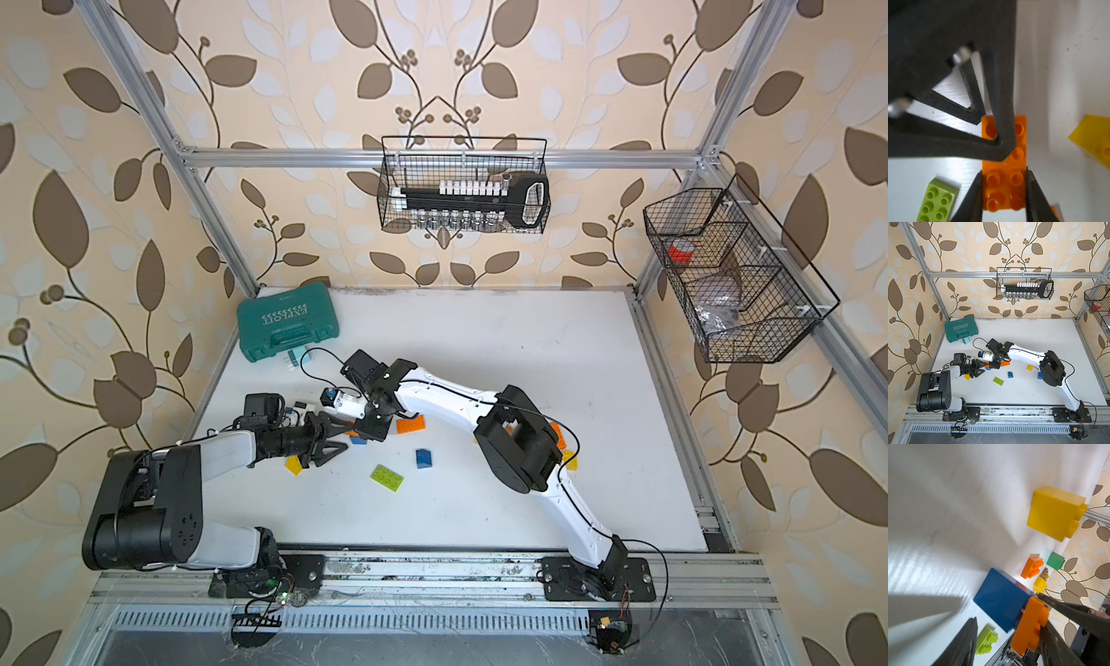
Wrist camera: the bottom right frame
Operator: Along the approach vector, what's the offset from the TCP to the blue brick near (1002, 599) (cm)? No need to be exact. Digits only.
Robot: 1
